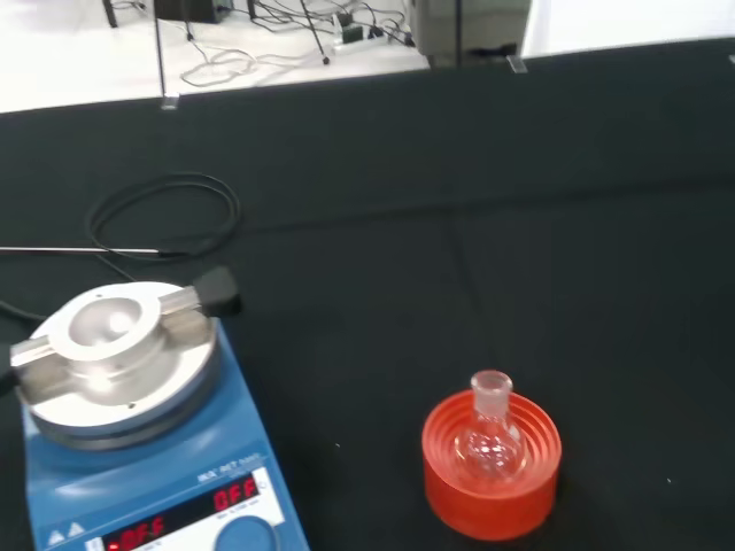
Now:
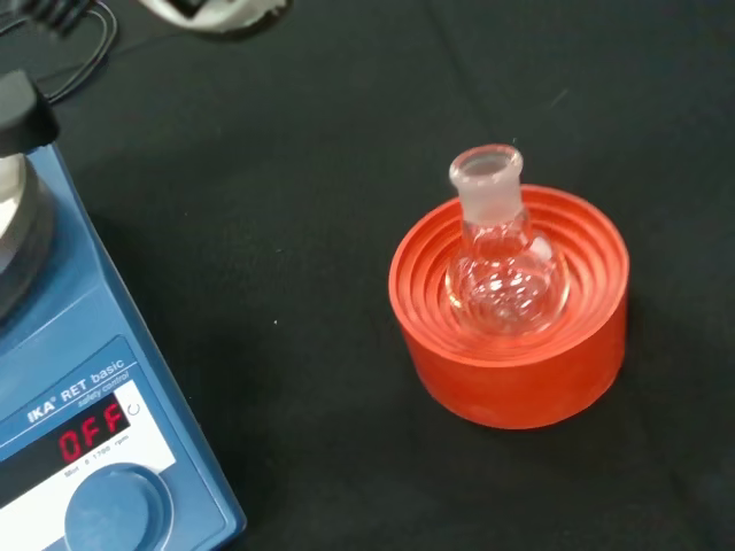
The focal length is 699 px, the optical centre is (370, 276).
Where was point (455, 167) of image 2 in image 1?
[474, 379]
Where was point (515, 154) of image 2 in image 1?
[508, 379]
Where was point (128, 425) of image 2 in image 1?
[258, 494]
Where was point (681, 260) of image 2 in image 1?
[595, 454]
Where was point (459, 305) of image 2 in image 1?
[462, 457]
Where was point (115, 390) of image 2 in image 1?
[253, 471]
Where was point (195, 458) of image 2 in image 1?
[295, 521]
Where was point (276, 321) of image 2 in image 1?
[337, 445]
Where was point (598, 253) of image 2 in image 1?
[545, 441]
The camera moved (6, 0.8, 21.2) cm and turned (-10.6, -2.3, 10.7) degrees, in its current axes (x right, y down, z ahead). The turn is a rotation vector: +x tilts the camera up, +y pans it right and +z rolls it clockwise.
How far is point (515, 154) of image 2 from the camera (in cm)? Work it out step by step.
Same point in image 1: (508, 379)
Lens distortion: small
Without the rotation = (508, 379) rotated by (10.6, 2.3, -10.7) degrees = (541, 220)
Shift in y = 220 − 154 = 66 px
Pixels from centre = 220 − 276 = -56 px
Depth = (focal length × move down − pixels from centre × move ahead) ÷ shift = (699 × 0.8 − (-56) × 21.2) ÷ 66 = (559.2 − (-1187.2)) ÷ 66 = 1746.4 ÷ 66 = 26.5 cm
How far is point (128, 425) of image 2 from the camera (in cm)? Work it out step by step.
Same point in image 1: (258, 494)
Lens distortion: small
Without the rotation = (258, 494) rotated by (10.6, 2.3, -10.7) degrees = (319, 372)
Shift in x = 319 − 128 = 191 px
Pixels from centre = 319 − 370 = -51 px
Depth = (focal length × move right − pixels from centre × move ahead) ÷ shift = (699 × 6 − (-51) × 21.2) ÷ 191 = (4194 − (-1081.2)) ÷ 191 = 5275.2 ÷ 191 = 27.6 cm
